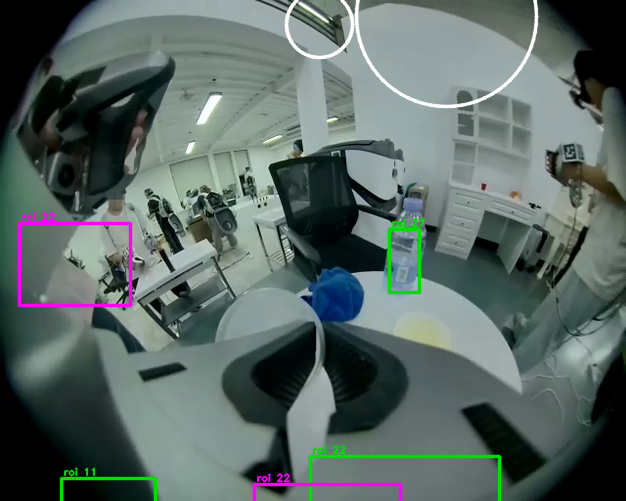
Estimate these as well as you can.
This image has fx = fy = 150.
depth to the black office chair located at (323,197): 3ft
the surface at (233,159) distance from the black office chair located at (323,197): 20ft
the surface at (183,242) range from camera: 11ft
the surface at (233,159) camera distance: 15ft
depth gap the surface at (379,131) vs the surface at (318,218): 3ft
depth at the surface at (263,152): 16ft
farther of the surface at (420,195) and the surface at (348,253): The surface at (420,195)
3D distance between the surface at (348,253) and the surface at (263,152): 20ft
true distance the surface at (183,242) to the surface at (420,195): 18ft
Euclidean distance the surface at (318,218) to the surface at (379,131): 6ft
